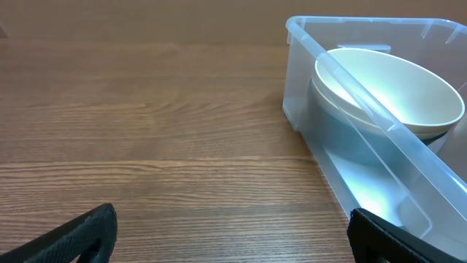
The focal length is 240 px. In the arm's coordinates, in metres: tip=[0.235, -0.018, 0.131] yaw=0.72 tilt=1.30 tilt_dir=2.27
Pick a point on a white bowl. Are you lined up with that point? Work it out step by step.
White bowl: pixel (424, 101)
Going straight down, the gripper lands: below the image
Error right in the image ≈ 0.259 m
Error up in the image ≈ 0.213 m
Image right, in the arm's axes = (cos(yaw), sin(yaw)) = (cos(0.72), sin(0.72)) = (0.752, 0.659)
Image up, in the arm's axes = (-sin(yaw), cos(yaw)) = (-0.659, 0.752)
Move = error right × image right + error up × image up = 0.259 × (0.752, 0.659) + 0.213 × (-0.659, 0.752) = (0.054, 0.331) m
New position = tip + move = (0.235, -0.018) + (0.054, 0.331) = (0.289, 0.313) m
Length of the move = √(0.054² + 0.331²) = 0.335 m
Lined up (within 0.02 m)? 0.335 ≥ 0.02, so no
